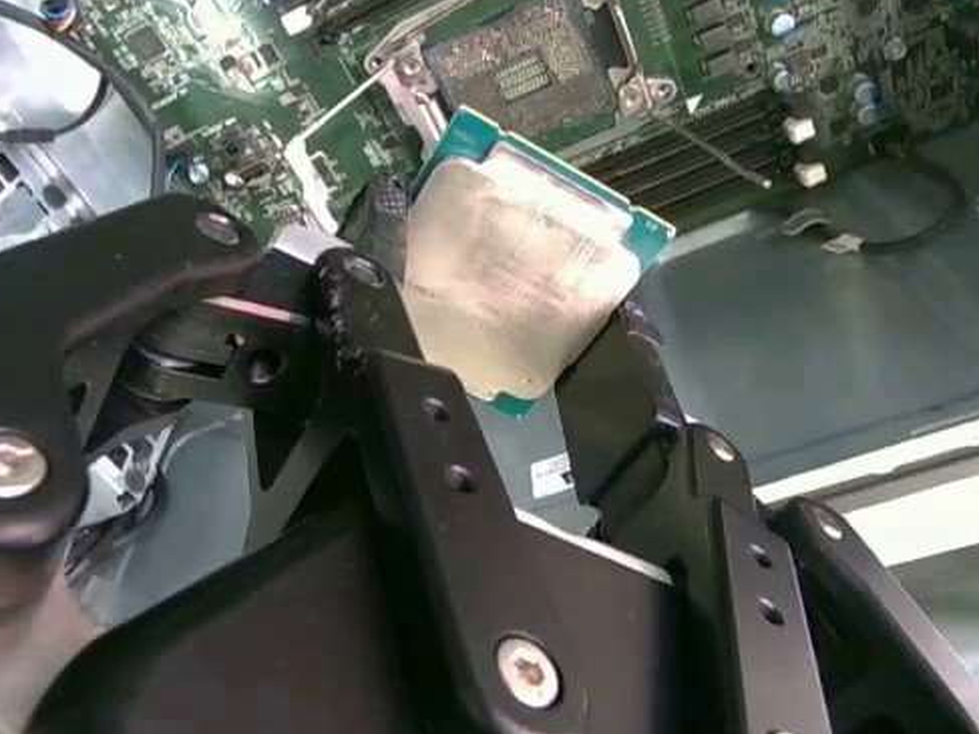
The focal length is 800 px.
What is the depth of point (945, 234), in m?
0.271
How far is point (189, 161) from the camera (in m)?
0.323
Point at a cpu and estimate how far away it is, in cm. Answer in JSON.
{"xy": [521, 274], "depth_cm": 14.3}
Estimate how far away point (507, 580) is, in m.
0.070
